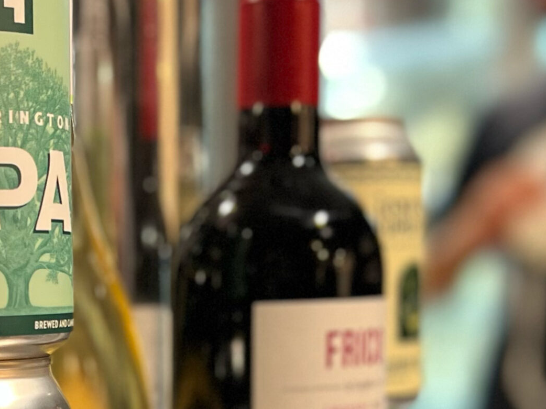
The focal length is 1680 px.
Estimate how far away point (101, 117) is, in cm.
65.6
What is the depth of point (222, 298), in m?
0.586
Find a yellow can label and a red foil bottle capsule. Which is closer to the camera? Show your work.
Yellow can label: pixel (399, 261), depth: about 67.2 cm
Red foil bottle capsule: pixel (279, 14), depth: about 58.5 cm
Comparison: 58.5 < 67.2
Closer to the camera: red foil bottle capsule
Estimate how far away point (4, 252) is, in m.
0.444
